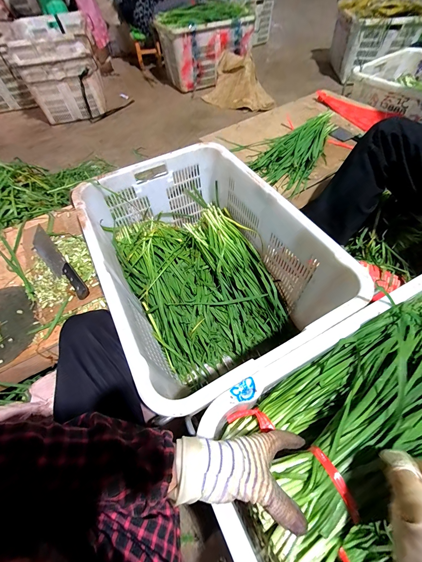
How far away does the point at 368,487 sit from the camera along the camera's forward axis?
0.913 feet

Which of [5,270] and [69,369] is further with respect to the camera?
[5,270]

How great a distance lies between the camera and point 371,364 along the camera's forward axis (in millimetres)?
378

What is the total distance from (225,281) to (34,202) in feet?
2.17

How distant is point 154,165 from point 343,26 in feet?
5.88

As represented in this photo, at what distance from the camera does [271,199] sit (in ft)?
1.99

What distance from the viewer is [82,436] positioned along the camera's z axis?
0.806 ft

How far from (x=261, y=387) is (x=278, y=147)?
0.77 meters

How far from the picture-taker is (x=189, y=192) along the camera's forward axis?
2.717 feet

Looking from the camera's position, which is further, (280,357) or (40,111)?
(40,111)

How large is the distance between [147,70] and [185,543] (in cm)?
251.9

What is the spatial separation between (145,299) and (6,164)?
0.65 meters

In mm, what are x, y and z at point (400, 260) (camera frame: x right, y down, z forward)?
(590, -63, 750)

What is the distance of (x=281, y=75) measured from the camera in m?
1.64

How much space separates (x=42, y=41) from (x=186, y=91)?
0.79m

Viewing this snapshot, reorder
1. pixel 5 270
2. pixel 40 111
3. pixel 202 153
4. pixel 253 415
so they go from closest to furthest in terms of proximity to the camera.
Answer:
pixel 253 415, pixel 5 270, pixel 202 153, pixel 40 111

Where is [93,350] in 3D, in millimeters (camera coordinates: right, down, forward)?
(-192, 114, 393)

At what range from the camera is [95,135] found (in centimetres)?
139.4

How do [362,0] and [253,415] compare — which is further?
[362,0]

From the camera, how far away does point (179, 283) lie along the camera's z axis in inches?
28.30

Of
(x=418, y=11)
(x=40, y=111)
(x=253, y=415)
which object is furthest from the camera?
(x=40, y=111)

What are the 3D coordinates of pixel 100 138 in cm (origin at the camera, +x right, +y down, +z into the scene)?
(-63.3, -81.5, 137.9)

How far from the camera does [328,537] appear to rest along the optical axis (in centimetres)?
25.6
